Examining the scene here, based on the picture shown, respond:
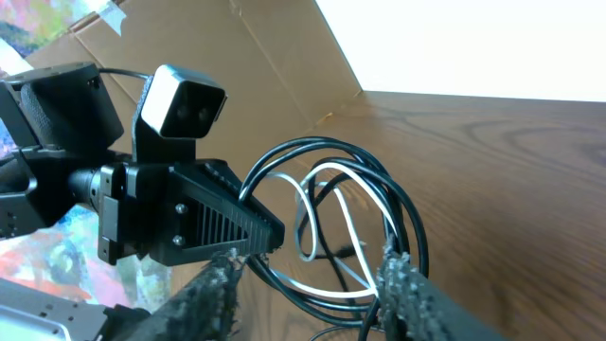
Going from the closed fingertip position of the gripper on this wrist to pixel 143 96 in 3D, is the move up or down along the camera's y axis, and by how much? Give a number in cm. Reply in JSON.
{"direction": "up", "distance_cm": 8.1}

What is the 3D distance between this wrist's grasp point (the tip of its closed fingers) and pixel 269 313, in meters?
0.453

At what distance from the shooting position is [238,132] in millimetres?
959

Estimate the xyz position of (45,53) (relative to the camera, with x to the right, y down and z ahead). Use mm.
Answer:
(-632, -287, 757)

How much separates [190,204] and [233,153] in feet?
2.611

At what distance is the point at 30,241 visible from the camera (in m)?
0.861

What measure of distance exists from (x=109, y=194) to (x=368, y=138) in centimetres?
66.4

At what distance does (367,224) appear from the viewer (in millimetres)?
532

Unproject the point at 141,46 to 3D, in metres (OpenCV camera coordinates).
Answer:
(-0.425, -0.327, 0.817)

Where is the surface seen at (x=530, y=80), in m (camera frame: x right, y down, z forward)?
(0.399, -0.153, 0.526)

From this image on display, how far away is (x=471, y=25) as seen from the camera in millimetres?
557

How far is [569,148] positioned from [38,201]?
0.611m

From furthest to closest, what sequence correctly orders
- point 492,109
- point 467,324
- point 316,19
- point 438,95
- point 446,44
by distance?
point 316,19, point 438,95, point 446,44, point 492,109, point 467,324

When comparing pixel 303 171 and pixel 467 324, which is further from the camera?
pixel 303 171

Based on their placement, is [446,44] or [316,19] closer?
[446,44]

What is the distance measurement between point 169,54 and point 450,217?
2.632ft

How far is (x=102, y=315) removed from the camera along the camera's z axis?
40.1 centimetres

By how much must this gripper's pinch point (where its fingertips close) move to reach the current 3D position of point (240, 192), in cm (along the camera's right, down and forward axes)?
(-3.8, -1.9, 10.2)

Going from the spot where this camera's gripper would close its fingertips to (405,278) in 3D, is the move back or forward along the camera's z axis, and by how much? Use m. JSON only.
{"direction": "back", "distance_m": 0.019}

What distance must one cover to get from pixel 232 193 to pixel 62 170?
0.509 ft

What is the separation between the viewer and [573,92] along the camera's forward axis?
18.88 inches

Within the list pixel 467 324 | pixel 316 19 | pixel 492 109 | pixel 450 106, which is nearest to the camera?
pixel 467 324

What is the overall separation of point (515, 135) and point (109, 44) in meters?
0.939

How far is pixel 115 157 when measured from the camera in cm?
24.5

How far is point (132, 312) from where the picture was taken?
42.7 cm

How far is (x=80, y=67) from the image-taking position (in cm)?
21.9

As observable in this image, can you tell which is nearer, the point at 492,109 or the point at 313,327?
the point at 313,327
